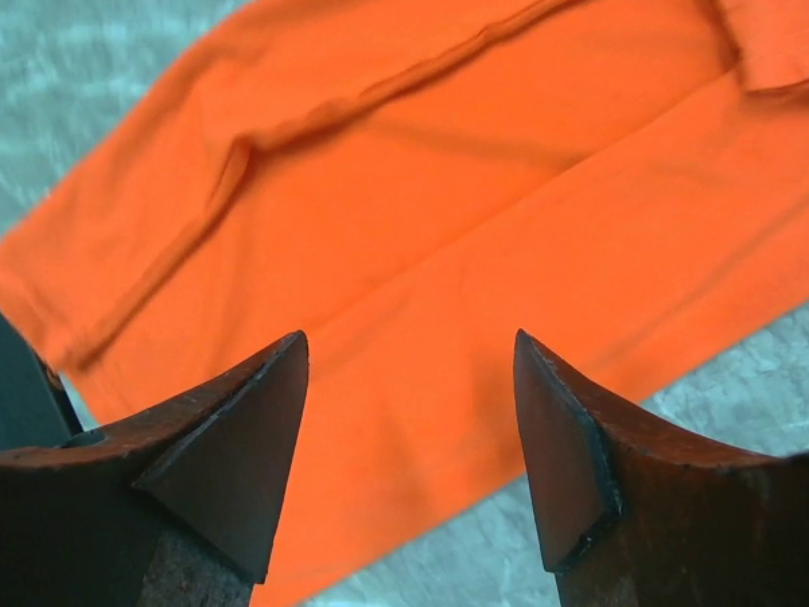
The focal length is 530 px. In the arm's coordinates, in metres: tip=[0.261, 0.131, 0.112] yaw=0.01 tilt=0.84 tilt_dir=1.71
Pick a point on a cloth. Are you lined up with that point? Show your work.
Cloth: pixel (411, 162)
Where the gripper would land, going straight down: (447, 311)
Gap right in the image ≈ -0.016 m
Gap up in the image ≈ 0.069 m
Image right, in the arm's axes = (cos(yaw), sin(yaw)) = (cos(0.01), sin(0.01)) = (1.000, 0.010)
Image up, in the arm's axes = (-sin(yaw), cos(yaw)) = (-0.010, 1.000)
Move = gap right * image right + gap up * image up = -0.016 * (1.000, 0.010) + 0.069 * (-0.010, 1.000) = (-0.017, 0.069) m
Target = tip + move = (0.261, 0.131) + (-0.017, 0.069) = (0.244, 0.200) m
Distance to move = sqrt((-0.017)^2 + 0.069^2) = 0.071 m
Lined up (within 0.02 m)? 0.071 >= 0.02, so no
